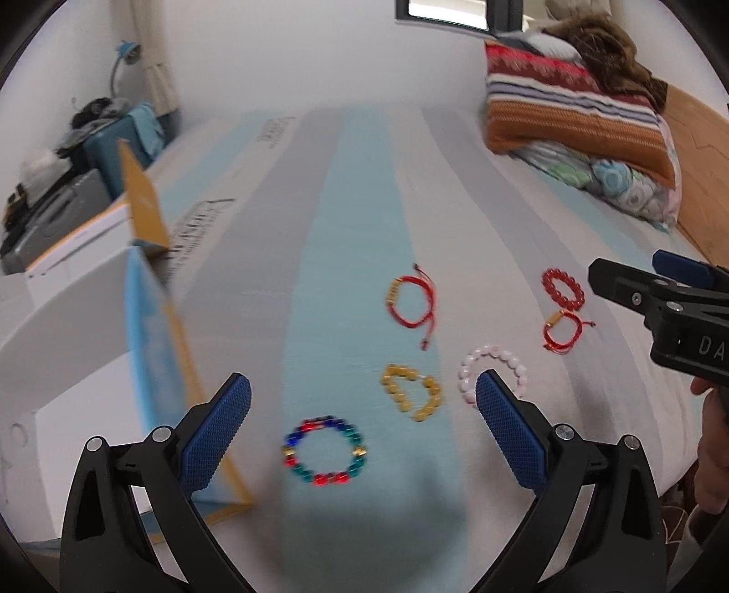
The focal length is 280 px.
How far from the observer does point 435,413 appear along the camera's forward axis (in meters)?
0.225

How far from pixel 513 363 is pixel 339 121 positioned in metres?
0.923

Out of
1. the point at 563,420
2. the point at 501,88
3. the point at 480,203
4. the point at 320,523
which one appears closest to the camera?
the point at 320,523

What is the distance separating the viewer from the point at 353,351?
266 mm

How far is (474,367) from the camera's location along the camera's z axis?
251 millimetres

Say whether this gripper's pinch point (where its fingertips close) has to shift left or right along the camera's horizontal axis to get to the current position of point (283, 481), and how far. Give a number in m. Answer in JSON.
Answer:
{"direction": "left", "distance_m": 0.064}

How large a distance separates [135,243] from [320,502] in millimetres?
290

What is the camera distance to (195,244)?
39.8cm

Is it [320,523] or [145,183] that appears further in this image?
[145,183]

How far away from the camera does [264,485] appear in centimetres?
18.2

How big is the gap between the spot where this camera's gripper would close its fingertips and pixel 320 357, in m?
0.139

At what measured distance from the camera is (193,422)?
7.0 centimetres

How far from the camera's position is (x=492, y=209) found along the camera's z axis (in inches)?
18.70

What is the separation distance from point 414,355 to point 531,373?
12.8cm

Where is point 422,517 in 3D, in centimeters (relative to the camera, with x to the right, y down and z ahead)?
(4.7, 17.0, 16.7)

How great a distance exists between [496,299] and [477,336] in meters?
0.065

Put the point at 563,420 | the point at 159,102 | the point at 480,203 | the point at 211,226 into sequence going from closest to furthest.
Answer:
the point at 563,420 < the point at 211,226 < the point at 480,203 < the point at 159,102

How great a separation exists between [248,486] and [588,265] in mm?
562

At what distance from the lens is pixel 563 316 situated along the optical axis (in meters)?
0.292

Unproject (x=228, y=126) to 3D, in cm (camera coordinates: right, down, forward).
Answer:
(-51.7, -67.1, 84.3)

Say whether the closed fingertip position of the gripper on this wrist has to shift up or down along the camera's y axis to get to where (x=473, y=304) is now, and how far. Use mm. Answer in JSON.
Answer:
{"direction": "up", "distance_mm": 29}

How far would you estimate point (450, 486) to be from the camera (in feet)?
0.598

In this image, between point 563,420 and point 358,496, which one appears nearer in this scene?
point 358,496

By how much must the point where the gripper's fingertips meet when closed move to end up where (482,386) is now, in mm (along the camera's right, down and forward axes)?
(50, 1, -25)

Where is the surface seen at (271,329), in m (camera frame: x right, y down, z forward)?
(-0.095, 0.031, 0.282)

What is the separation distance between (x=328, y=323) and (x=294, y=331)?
0.120ft

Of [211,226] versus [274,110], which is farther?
[274,110]
